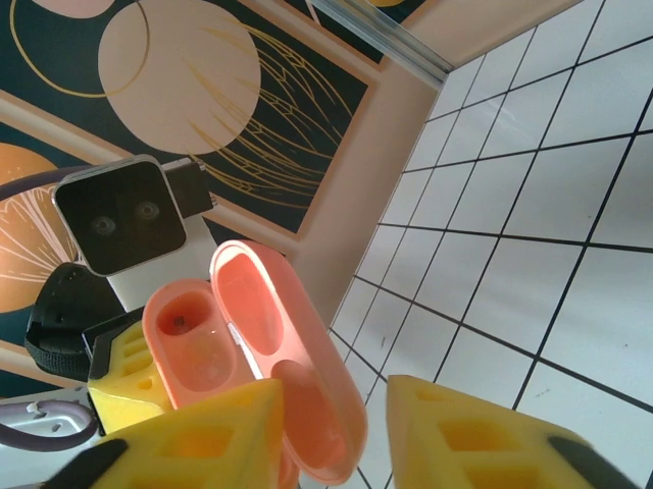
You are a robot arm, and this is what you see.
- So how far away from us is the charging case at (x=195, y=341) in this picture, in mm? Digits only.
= 111
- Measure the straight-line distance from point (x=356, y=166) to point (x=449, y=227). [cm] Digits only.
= 29.5
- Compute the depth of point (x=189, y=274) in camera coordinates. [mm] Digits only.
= 185
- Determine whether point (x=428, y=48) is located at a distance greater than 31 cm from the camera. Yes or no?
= yes
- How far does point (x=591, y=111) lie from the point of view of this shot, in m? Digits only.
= 0.379
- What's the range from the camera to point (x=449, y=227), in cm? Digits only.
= 50.8
